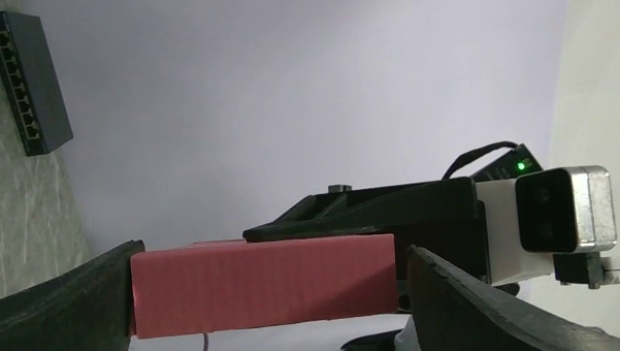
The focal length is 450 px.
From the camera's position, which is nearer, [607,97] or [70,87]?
[70,87]

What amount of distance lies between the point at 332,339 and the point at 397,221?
2.253 feet

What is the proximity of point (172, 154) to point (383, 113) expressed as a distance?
36.2 centimetres

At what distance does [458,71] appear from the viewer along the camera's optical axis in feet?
2.64

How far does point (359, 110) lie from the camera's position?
77.0 centimetres

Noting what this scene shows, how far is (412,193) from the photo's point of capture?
241 millimetres

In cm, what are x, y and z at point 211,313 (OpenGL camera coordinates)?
(-3.0, -4.2, -13.3)

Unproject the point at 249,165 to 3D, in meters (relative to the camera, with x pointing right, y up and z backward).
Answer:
(-0.102, 0.016, -0.745)

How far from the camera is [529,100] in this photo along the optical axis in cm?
86.4

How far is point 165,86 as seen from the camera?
0.69 m

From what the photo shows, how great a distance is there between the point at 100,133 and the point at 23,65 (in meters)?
0.20

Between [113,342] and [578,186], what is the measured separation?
205 millimetres

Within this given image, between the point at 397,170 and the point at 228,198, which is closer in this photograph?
the point at 228,198

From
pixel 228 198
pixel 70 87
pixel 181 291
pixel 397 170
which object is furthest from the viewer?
pixel 397 170

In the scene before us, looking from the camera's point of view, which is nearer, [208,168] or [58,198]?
[58,198]

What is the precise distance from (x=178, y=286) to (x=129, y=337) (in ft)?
0.07

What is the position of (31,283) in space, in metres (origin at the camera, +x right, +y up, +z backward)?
(-0.307, -0.118, -0.471)

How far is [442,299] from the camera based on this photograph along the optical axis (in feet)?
0.37

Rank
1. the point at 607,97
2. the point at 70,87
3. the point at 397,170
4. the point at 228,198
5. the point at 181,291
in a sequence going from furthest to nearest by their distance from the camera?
the point at 607,97
the point at 397,170
the point at 228,198
the point at 70,87
the point at 181,291

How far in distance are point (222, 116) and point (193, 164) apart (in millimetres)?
92

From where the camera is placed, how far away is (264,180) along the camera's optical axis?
2.482 ft

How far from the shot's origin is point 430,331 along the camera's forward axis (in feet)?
0.40

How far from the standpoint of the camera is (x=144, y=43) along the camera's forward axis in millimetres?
667
